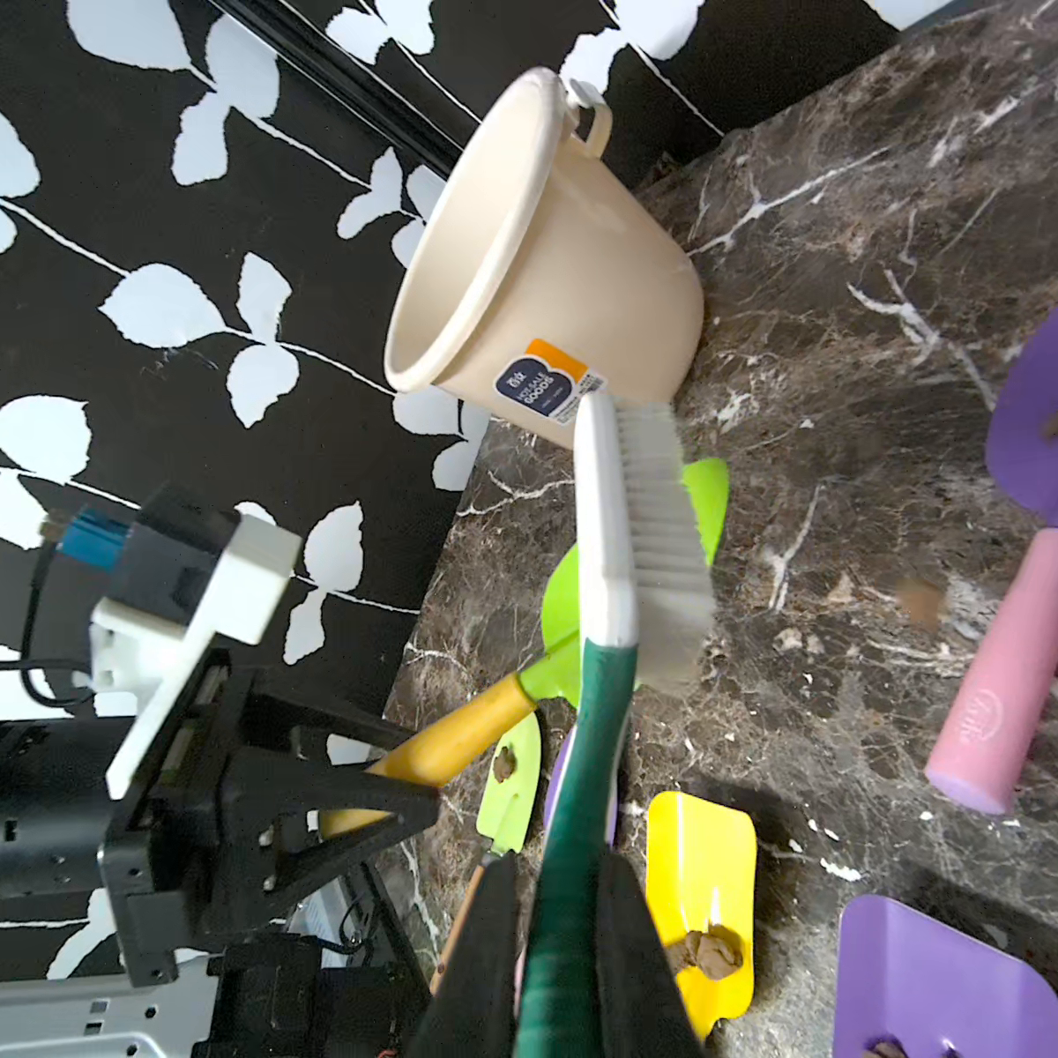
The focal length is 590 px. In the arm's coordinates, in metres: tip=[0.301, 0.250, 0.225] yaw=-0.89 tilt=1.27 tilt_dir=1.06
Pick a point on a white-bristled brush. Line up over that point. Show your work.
White-bristled brush: pixel (631, 530)
Where the gripper would land: (1005, 947)
Gap right in the image ≈ 0.012 m, ignoring height (the point only appears left of the landing spot because of the viewpoint)
Gap up in the image ≈ 0.065 m
Image right, in the arm's axes = (cos(yaw), sin(yaw)) = (cos(-0.89), sin(-0.89)) = (0.629, -0.777)
Image up, in the arm's axes = (-sin(yaw), cos(yaw)) = (0.777, 0.629)
Move = gap right · image right + gap up · image up = 0.012 · (0.629, -0.777) + 0.065 · (0.777, 0.629) = (0.058, 0.032) m
Goal = tip + move = (0.301, 0.250) + (0.058, 0.032) = (0.359, 0.282) m
Distance to move = √(0.058² + 0.032²) = 0.066 m
Already lined up (within 0.02 m)? 0.066 ≥ 0.02, so no
